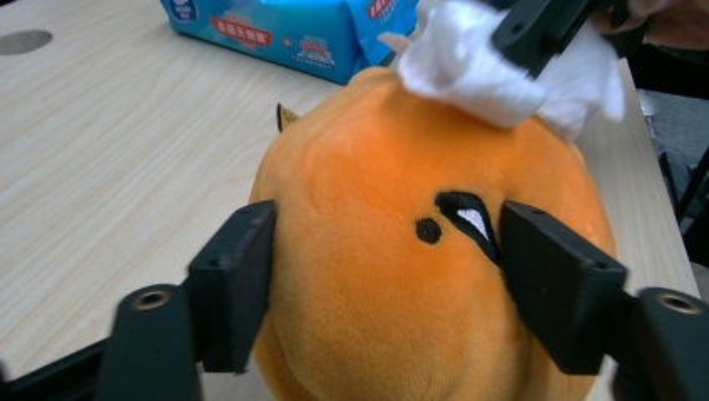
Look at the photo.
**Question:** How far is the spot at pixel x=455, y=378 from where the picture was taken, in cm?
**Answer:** 7.1

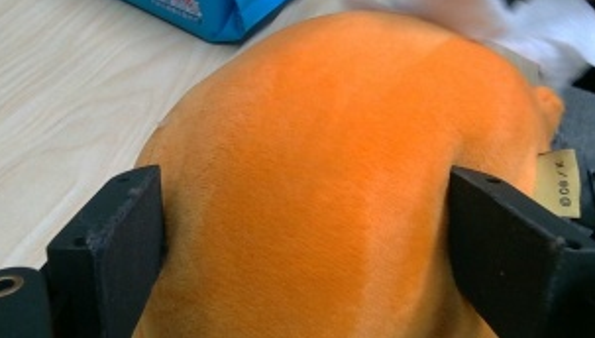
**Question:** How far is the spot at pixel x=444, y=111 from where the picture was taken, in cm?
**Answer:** 9.6

